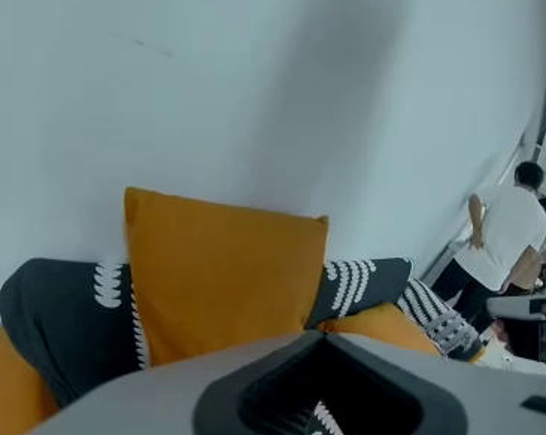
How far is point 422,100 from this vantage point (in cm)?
49.8

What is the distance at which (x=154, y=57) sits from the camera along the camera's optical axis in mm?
256

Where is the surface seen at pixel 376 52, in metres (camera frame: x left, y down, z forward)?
(-0.198, -0.348, 0.373)

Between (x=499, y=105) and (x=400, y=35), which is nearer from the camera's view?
(x=400, y=35)

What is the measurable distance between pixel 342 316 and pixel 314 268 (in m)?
0.46

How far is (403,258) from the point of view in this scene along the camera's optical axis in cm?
103.8

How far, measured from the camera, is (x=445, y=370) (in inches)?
2.14

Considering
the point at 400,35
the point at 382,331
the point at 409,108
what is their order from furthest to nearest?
the point at 382,331
the point at 409,108
the point at 400,35

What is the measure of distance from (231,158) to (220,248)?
153 mm

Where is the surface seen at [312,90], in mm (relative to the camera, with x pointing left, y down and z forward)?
(-65, -235, 377)

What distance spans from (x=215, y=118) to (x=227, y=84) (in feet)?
0.18

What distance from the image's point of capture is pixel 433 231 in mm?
1098

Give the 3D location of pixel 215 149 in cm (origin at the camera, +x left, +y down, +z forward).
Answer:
(9.6, -11.1, 36.7)

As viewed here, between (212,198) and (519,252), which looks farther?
(519,252)

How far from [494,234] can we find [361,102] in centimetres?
133.3

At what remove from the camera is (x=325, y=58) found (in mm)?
349

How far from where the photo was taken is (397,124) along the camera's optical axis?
1.677ft

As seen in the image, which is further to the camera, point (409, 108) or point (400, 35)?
point (409, 108)

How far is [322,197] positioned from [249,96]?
294 mm

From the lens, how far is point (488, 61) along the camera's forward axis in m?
0.51

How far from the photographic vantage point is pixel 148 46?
0.802 ft

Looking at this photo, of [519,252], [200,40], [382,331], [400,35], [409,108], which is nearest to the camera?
[200,40]

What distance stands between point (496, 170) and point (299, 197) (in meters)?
1.80
